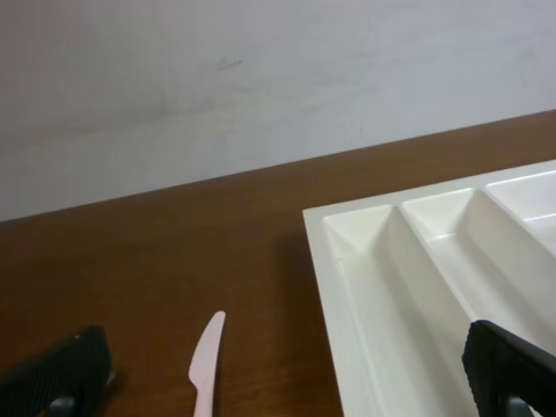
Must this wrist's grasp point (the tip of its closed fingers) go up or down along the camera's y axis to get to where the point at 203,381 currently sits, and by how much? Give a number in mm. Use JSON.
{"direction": "down", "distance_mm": 100}

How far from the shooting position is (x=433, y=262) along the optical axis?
28.8cm

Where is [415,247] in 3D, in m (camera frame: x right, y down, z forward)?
(0.120, 0.034, 0.324)

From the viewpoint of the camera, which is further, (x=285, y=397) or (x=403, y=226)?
(x=403, y=226)

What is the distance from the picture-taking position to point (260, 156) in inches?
24.41

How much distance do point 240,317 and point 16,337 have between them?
0.24 meters

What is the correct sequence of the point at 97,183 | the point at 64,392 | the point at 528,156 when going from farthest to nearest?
the point at 97,183
the point at 528,156
the point at 64,392

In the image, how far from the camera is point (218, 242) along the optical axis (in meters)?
0.46

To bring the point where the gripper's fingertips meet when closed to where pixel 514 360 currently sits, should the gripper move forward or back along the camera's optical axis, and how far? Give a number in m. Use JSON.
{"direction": "back", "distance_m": 0.022}

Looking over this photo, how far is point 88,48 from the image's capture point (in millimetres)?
540

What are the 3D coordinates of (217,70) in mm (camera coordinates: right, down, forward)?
(-89, -204, 557)

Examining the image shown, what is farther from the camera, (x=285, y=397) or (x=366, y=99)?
(x=366, y=99)

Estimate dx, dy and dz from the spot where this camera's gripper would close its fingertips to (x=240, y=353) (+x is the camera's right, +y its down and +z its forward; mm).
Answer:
(-33, 86, 215)

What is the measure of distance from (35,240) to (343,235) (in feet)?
1.53

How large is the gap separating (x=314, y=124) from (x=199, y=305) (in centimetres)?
35.0

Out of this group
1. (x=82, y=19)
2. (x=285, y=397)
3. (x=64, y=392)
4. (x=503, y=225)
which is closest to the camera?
(x=64, y=392)

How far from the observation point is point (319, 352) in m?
0.29

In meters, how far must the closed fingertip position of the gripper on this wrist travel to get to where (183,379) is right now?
0.24

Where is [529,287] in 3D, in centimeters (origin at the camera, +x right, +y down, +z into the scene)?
(20.1, 6.3, 29.2)

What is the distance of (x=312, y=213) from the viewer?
0.38m

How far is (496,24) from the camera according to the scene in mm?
539

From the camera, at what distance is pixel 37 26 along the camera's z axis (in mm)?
526

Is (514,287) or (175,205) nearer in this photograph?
(514,287)

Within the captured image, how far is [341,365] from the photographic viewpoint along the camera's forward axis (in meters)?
0.23

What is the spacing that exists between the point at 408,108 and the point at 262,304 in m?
0.41

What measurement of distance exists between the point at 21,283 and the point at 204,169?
29.6 cm

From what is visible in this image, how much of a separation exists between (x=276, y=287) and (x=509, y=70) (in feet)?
1.67
